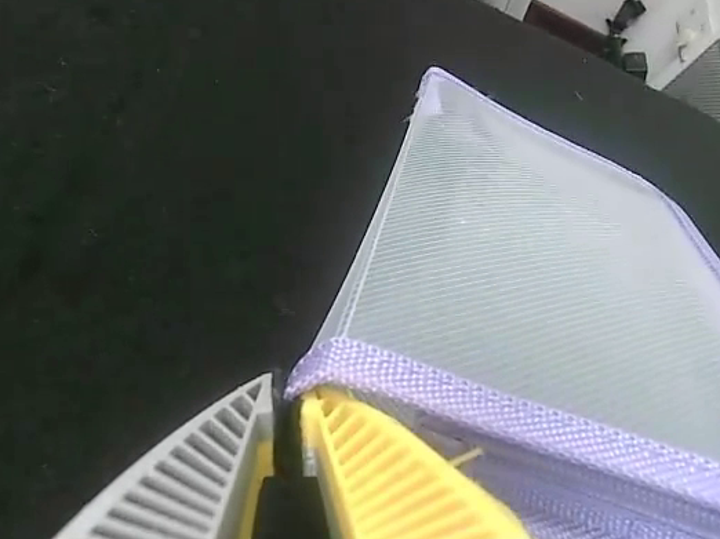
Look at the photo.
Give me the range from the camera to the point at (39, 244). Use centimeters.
About 20.3 centimeters from the camera.
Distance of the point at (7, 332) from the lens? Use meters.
The camera is 0.187 meters from the point at (7, 332).
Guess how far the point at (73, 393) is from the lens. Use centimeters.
The depth is 18.5 centimeters.
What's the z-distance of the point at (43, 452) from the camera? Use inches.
Somewhere near 6.9 inches.
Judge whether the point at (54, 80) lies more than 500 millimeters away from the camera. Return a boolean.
false
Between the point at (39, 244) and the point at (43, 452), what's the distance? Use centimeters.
They're about 6.7 centimeters apart.
